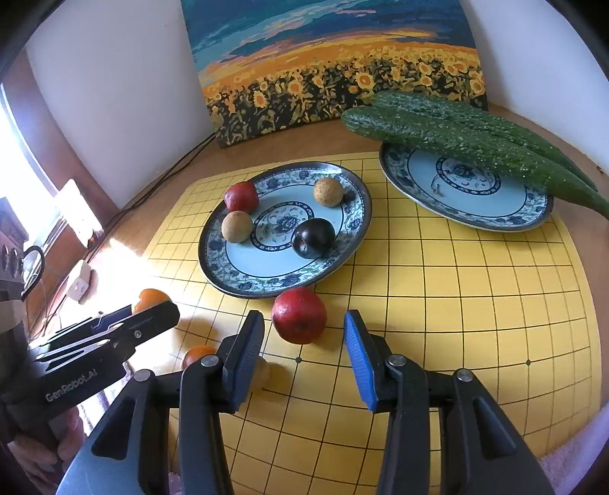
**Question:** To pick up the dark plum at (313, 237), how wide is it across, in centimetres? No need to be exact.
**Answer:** About 3 centimetres.

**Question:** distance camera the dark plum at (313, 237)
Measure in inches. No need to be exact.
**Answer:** Roughly 6 inches.

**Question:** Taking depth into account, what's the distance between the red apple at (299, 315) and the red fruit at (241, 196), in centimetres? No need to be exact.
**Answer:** It's about 13 centimetres.

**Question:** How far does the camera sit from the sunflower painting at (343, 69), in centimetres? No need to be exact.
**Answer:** I'd say 27 centimetres.

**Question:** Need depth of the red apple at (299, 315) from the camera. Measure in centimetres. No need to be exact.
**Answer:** The camera is 11 centimetres from the red apple at (299, 315).

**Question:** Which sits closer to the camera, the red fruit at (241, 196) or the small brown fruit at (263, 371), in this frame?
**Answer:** It looks like the small brown fruit is nearer.

